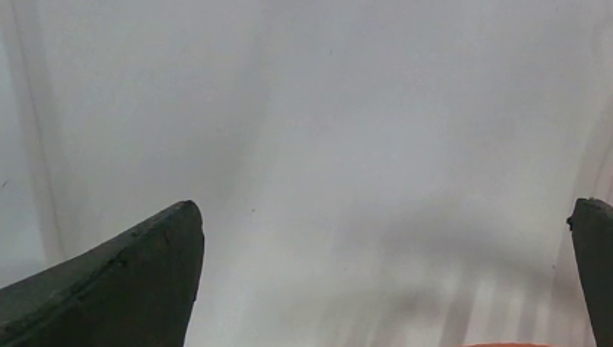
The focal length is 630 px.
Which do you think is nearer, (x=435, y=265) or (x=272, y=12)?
(x=435, y=265)

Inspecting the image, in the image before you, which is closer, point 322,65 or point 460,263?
point 460,263

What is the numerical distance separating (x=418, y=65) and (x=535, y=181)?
74 millimetres

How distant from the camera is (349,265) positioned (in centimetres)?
25.4

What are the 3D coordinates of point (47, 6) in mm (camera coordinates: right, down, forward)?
(-111, -73, 288)

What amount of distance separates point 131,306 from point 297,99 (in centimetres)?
17.2

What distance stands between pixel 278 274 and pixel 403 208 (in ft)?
0.187

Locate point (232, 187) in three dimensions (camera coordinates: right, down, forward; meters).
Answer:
(-0.029, 0.005, 0.263)

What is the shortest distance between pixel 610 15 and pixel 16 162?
26.9 cm

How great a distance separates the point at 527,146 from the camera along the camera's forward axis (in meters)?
0.270

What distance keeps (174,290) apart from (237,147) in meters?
0.137

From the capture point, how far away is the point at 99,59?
281mm

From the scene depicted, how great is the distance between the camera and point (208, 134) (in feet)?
0.887

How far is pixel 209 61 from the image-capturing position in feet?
0.921

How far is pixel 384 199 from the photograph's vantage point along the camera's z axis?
10.32 inches

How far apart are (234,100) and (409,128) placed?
0.249 feet

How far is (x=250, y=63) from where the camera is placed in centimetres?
28.1

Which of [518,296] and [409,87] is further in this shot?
[409,87]

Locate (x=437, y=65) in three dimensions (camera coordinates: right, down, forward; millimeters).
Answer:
(60, -49, 281)

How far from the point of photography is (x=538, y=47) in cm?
28.5

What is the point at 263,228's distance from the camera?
0.847ft
